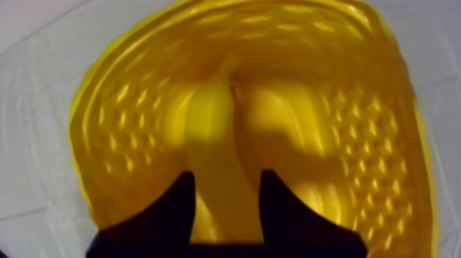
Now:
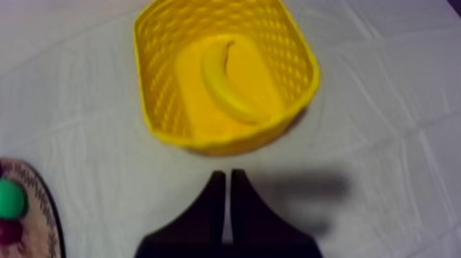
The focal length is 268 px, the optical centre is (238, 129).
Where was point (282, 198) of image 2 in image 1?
out of view
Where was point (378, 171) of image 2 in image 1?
out of view
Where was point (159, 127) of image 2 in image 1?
out of view
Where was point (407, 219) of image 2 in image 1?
out of view
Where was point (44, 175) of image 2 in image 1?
out of view
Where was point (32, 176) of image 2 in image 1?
out of view
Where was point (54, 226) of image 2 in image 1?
out of view
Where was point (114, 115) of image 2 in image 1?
[86, 211]
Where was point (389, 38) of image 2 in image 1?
out of view
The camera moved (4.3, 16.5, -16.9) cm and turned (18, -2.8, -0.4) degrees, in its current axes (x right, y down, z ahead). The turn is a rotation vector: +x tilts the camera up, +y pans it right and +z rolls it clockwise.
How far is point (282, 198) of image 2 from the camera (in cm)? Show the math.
In image 1: out of view, so can't triangulate
Estimated depth ~ 31.0 cm
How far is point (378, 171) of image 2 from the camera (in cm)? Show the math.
In image 1: out of view, so can't triangulate
Estimated depth ~ 31.3 cm
